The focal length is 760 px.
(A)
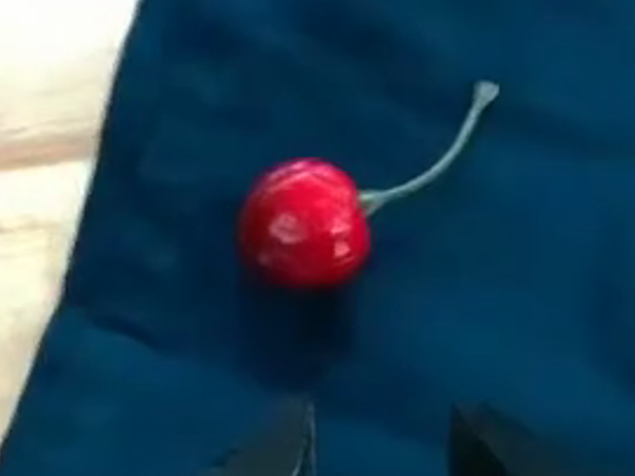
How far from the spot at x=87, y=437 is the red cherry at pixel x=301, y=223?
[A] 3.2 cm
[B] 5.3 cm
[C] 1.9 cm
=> [B]
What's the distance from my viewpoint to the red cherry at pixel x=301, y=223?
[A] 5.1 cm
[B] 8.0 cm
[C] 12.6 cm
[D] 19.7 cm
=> [C]
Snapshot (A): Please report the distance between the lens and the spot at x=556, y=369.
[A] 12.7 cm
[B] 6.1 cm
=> [A]
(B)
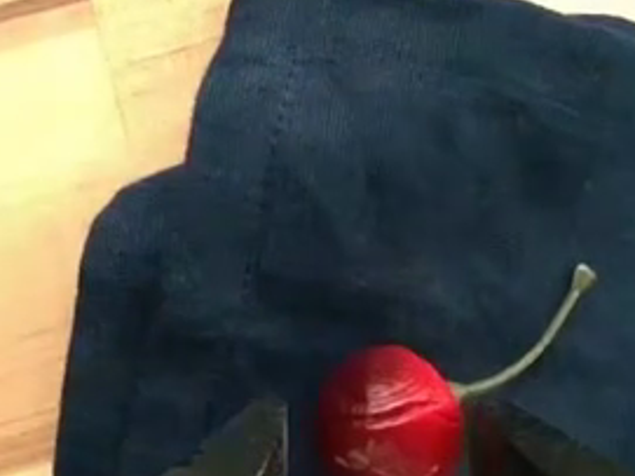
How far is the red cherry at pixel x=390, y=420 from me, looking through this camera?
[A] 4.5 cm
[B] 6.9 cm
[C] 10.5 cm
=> [C]
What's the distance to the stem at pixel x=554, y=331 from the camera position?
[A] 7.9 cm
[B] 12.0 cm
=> [B]
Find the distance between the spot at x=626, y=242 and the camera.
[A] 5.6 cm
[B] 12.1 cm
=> [B]
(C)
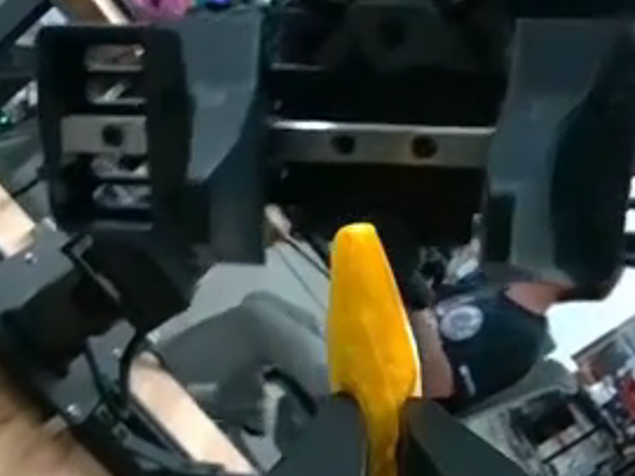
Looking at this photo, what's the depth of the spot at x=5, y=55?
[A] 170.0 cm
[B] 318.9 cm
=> [A]
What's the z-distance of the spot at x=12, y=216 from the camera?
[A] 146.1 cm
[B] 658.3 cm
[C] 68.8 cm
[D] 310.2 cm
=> [C]
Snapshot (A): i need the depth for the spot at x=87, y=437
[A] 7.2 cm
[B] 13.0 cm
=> [B]
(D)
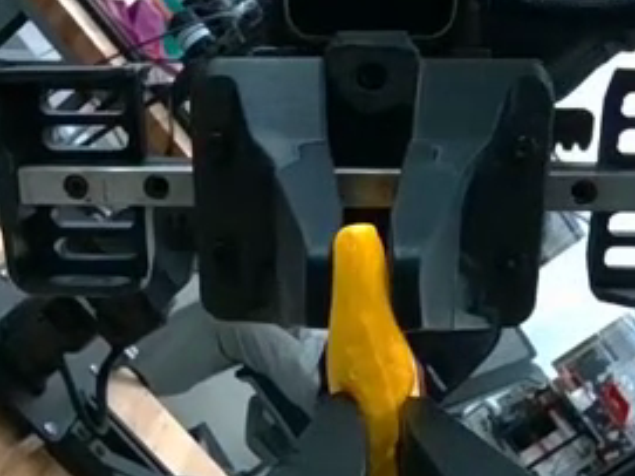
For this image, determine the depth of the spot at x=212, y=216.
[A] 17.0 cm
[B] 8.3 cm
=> [A]
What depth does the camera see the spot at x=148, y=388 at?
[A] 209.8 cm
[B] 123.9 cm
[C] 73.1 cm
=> [C]
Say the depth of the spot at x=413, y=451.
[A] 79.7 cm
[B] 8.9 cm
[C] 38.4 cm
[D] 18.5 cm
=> [B]
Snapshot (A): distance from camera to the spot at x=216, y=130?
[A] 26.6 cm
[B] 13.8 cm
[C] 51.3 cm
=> [B]
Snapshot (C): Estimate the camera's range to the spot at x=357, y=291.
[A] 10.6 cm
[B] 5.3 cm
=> [A]
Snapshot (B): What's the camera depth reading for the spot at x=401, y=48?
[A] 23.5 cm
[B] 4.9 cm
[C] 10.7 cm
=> [C]
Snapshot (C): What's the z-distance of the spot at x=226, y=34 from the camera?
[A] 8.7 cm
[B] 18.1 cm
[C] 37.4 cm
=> [B]
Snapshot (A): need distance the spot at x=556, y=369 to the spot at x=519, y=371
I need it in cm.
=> 0.6 cm
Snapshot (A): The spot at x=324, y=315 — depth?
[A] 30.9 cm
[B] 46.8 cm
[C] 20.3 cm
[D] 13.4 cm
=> [D]
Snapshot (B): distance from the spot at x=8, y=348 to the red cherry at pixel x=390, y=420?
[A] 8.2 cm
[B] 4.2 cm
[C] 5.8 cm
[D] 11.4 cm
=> [C]
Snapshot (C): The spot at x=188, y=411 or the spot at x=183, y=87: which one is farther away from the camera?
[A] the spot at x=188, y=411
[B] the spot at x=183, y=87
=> [A]
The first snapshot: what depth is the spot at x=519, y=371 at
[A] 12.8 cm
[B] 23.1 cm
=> [A]
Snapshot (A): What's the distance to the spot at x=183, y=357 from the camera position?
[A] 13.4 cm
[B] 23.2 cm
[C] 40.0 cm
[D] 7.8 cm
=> [A]
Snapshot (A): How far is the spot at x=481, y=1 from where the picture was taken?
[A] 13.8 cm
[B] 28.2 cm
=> [A]
